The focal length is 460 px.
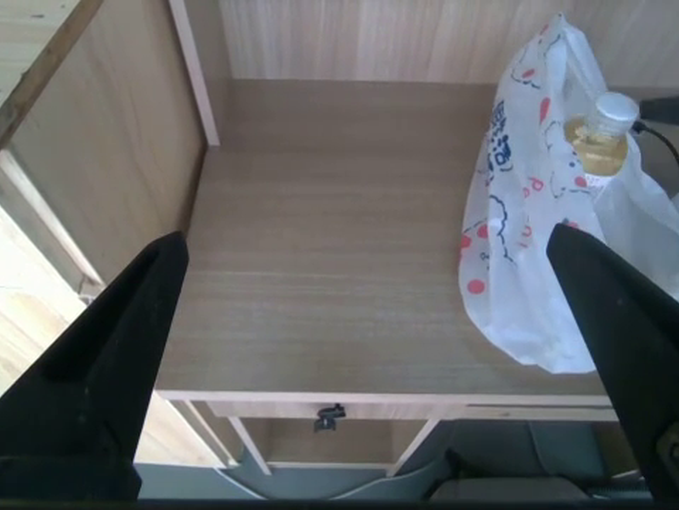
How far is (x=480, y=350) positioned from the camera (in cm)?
47.2

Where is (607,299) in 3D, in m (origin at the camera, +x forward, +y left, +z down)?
(0.106, -0.059, 0.010)

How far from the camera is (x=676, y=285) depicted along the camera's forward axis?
18.70 inches

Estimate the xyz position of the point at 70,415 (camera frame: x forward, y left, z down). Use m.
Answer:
(0.074, 0.044, 0.026)

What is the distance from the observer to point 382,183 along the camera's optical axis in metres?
0.597

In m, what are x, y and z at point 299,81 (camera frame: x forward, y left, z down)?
(0.705, 0.061, -0.256)

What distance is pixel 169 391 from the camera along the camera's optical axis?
0.436 m

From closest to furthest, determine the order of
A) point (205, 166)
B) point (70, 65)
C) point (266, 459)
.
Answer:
point (70, 65), point (205, 166), point (266, 459)

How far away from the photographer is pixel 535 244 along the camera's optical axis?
0.439 metres

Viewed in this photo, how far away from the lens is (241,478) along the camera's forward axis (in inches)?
41.01

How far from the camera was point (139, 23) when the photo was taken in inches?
16.61

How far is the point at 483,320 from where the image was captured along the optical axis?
45.8cm

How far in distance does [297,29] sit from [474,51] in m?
0.249

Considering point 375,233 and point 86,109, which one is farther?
point 375,233

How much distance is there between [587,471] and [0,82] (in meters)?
1.268

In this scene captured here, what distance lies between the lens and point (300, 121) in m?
0.656

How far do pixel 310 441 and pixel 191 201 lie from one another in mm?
622

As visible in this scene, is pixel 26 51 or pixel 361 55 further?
pixel 361 55

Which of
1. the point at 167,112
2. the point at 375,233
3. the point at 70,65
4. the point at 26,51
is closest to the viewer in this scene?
the point at 26,51

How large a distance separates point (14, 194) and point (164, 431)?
0.562 m

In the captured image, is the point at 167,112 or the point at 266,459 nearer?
the point at 167,112

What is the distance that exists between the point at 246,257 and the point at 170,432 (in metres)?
0.399

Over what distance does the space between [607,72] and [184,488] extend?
3.686ft
